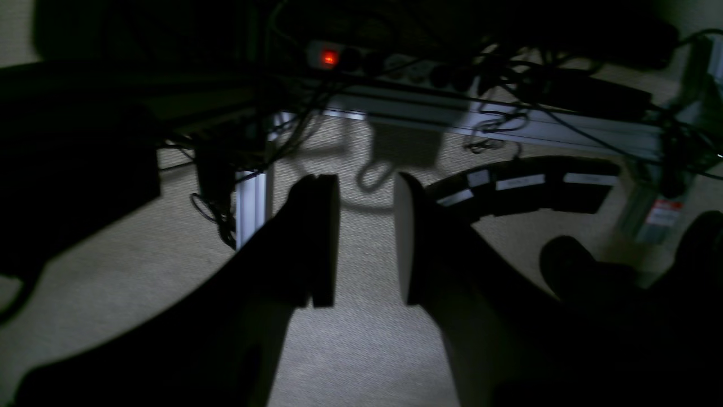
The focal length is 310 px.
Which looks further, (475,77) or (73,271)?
(73,271)

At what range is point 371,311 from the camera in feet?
2.72

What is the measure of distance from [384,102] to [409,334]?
25.16 inches

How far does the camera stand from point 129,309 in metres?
0.83

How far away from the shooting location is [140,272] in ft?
2.57

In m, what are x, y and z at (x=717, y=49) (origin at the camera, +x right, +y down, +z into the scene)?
(0.640, -0.279, 0.543)

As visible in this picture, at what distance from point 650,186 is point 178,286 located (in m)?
1.10

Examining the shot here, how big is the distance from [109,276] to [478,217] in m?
0.92

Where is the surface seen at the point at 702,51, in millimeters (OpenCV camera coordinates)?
(626, -281, 554)

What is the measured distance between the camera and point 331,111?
0.56m

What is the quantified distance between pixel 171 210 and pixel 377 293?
0.54 meters

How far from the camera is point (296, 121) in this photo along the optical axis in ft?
1.89

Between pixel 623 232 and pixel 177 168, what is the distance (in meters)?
0.99

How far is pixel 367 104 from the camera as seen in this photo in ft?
1.83

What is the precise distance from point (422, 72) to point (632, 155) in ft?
1.38

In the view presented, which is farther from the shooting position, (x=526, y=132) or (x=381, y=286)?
(x=381, y=286)

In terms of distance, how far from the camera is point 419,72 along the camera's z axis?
548 mm

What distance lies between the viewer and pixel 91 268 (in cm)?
77.8

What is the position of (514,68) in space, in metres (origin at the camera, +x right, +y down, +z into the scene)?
(0.261, -0.233, 0.531)

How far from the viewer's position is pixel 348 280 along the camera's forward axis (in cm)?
78.5

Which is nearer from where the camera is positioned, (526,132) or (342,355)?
(526,132)
